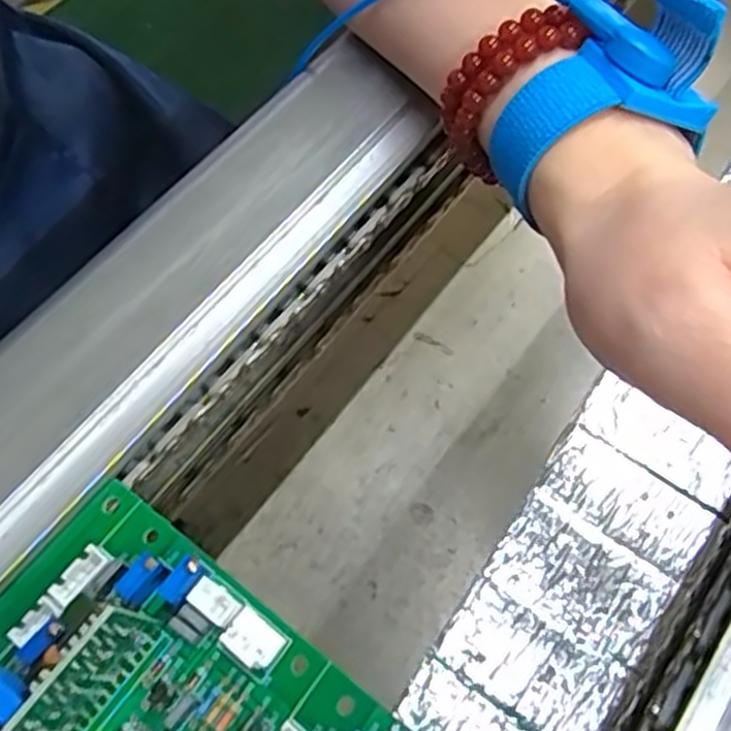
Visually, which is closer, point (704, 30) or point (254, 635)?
point (704, 30)

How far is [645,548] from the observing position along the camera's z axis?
0.285 meters

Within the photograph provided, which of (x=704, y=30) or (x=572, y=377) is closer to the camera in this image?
(x=704, y=30)

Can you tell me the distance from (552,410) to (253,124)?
0.157 m

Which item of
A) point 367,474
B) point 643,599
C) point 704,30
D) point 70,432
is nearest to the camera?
point 704,30

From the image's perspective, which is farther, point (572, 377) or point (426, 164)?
point (572, 377)

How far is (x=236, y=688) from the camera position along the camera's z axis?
193 millimetres

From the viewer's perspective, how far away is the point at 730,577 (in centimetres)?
19.2

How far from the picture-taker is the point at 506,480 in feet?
1.005

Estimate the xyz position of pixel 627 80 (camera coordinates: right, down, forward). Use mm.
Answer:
(59, -64, 169)

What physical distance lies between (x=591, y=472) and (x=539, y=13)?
6.90 inches

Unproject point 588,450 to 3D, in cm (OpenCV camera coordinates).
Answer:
(8.4, 3.1, 30.1)

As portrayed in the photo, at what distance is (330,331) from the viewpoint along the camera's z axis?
0.261 metres

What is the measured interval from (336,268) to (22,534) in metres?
0.100

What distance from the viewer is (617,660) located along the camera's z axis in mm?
274

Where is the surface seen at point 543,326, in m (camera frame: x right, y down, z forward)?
(0.074, -0.016, 0.328)

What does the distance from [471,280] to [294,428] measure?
96mm

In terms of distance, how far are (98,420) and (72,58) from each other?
0.919 feet

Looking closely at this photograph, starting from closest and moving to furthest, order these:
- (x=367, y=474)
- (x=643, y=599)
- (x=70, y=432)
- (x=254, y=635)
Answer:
1. (x=254, y=635)
2. (x=70, y=432)
3. (x=643, y=599)
4. (x=367, y=474)

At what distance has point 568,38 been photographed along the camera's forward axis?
0.589 feet

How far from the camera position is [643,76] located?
0.170 metres

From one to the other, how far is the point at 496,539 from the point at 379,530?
4.3 centimetres

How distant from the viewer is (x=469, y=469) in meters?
0.311
